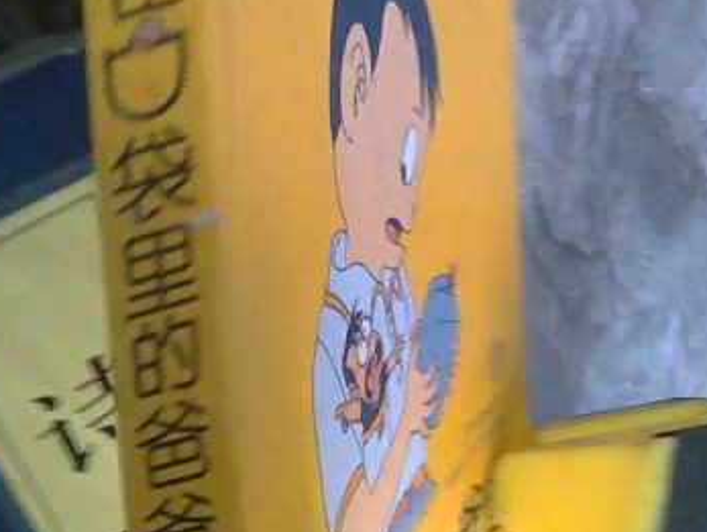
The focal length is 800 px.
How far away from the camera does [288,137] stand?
0.075 m

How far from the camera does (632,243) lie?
0.930 feet

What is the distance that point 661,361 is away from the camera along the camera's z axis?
0.312 meters

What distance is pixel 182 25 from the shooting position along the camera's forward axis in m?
0.061

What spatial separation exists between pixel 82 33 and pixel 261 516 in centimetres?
8.4

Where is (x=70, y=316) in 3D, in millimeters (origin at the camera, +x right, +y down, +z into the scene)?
(-43, 8, 117)

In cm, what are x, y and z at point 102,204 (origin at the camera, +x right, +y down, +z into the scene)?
(-2.0, -0.5, 6.2)

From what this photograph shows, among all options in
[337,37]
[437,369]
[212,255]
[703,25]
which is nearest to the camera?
[212,255]

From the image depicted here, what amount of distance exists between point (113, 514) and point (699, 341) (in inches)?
11.28

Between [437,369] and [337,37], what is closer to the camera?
[337,37]

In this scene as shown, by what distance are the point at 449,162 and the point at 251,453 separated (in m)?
0.081

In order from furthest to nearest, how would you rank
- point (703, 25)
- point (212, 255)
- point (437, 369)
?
point (703, 25) → point (437, 369) → point (212, 255)

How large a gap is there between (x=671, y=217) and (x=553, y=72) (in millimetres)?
105

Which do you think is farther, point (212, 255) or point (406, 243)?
point (406, 243)

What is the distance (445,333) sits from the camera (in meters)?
0.131

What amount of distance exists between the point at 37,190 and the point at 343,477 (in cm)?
6.1

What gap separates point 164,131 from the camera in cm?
6.2

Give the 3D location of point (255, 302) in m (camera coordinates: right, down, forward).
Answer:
(-0.008, 0.003, 0.068)

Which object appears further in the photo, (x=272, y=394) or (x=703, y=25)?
(x=703, y=25)

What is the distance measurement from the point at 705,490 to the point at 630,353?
14.9cm

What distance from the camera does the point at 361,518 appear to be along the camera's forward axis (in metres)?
0.092

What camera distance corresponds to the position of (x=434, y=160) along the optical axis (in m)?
0.127

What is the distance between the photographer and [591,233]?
25.9 cm
